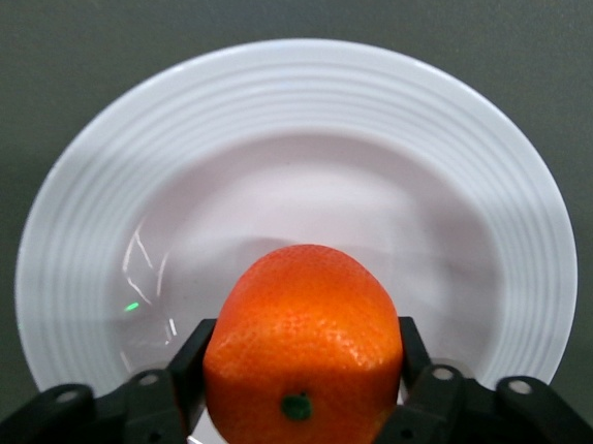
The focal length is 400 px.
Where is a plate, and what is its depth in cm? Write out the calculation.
Position in the image: (301, 103)
Edge pixels: (27, 221), (565, 209)
Size in the image = √((565 − 27)² + (221 − 209)²) = 538 px
Real size ≈ 20.3 cm
Depth = focal length × real size ÷ size in the image = 400 × 20.3 ÷ 538 = 15.1 cm
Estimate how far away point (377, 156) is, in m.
0.161
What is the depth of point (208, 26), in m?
0.151
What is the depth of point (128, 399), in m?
0.104
